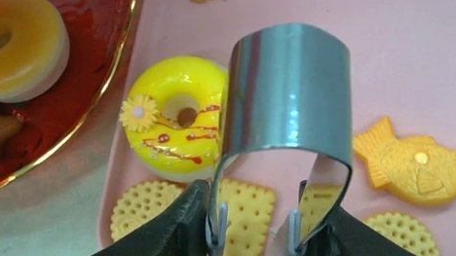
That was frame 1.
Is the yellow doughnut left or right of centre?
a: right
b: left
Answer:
b
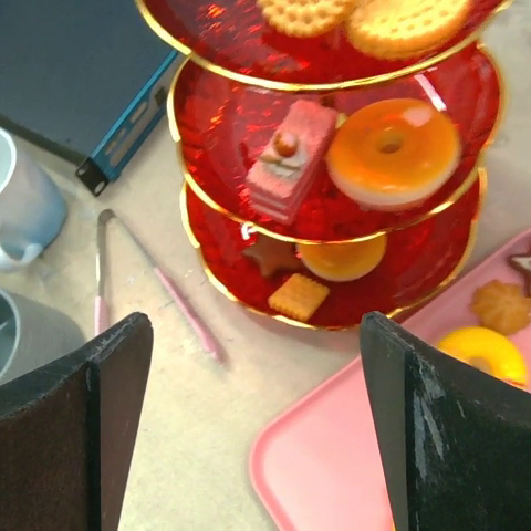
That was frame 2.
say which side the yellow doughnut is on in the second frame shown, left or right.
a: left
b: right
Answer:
b
